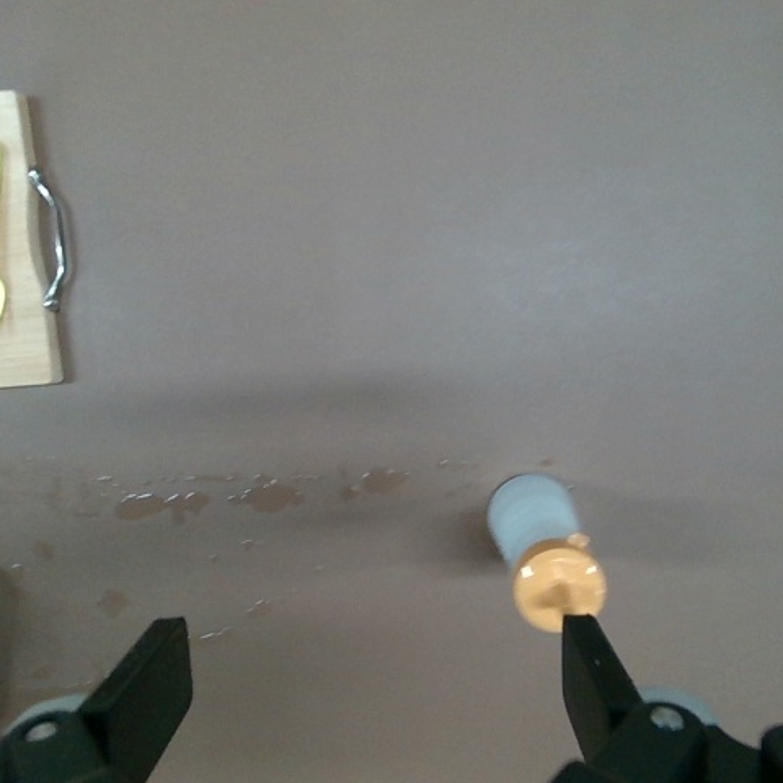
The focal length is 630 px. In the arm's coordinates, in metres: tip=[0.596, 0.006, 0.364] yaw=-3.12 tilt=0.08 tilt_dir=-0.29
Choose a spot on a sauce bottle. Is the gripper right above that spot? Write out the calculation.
Sauce bottle: pixel (530, 519)
Going straight down, the gripper lands at: (437, 425)
Gap right in the image: about 0.067 m
Gap up in the image: about -0.051 m
Image right, in the arm's axes = (cos(yaw), sin(yaw)) = (cos(-3.12), sin(-3.12)) = (-1.000, -0.022)
Image up, in the arm's axes = (-sin(yaw), cos(yaw)) = (0.022, -1.000)
Move = gap right * image right + gap up * image up = 0.067 * (-1.000, -0.022) + (-0.051) * (0.022, -1.000) = (-0.068, 0.050) m
New position = tip + move = (0.596, 0.006) + (-0.068, 0.050) = (0.528, 0.056) m
Distance to move = sqrt((-0.068)^2 + 0.050^2) = 0.084 m
Lined up (within 0.02 m)? 0.084 >= 0.02, so no
